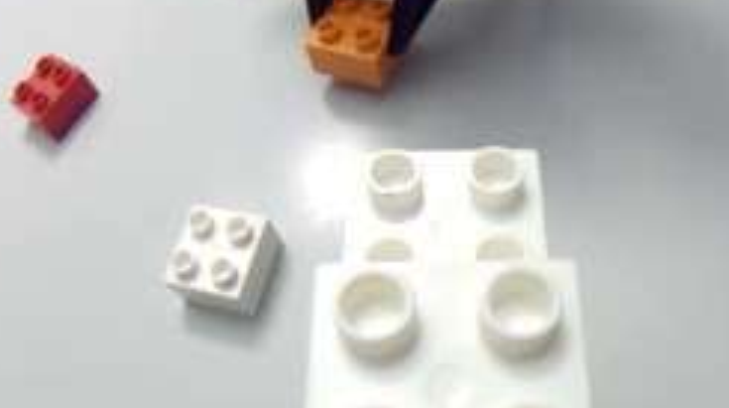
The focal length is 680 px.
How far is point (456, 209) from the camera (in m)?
0.102
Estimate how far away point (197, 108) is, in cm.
27.2
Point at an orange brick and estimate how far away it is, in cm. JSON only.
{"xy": [346, 43], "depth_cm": 24.4}
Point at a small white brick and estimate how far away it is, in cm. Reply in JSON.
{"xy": [221, 263], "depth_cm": 21.9}
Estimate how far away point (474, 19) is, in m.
0.278
